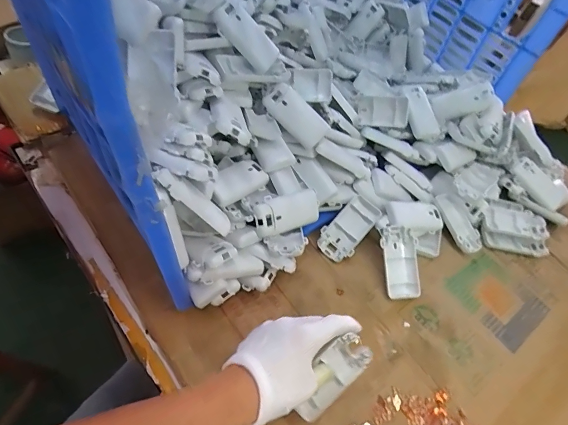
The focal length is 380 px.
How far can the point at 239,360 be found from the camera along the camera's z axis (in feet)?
1.127

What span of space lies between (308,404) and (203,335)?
145 mm

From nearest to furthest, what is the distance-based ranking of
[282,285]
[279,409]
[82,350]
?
[279,409] < [282,285] < [82,350]

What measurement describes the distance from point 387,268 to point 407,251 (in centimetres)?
3.7

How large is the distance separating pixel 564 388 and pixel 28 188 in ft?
3.898

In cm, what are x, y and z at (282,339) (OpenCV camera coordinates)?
(-0.1, 11.6, 35.0)

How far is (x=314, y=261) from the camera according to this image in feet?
1.716

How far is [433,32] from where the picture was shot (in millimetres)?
719

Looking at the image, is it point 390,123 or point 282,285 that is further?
point 390,123

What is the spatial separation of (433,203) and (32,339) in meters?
0.986

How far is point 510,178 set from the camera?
1.998 ft

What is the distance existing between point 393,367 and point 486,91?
1.473 ft

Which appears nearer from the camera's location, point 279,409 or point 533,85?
point 279,409

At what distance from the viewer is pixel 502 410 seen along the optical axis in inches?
17.05

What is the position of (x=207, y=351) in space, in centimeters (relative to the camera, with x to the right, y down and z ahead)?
(-9.1, 16.5, 45.1)

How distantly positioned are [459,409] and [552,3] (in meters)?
0.565

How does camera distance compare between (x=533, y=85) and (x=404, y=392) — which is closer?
(x=404, y=392)

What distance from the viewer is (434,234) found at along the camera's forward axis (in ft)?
1.824

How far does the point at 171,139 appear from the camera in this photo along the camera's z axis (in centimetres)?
36.3

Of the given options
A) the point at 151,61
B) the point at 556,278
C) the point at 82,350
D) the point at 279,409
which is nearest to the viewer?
the point at 279,409

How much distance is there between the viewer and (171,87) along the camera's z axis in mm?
385

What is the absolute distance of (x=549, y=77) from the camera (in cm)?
164.4

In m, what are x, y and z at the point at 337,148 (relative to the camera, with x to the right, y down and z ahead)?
(0.073, -0.088, 0.525)
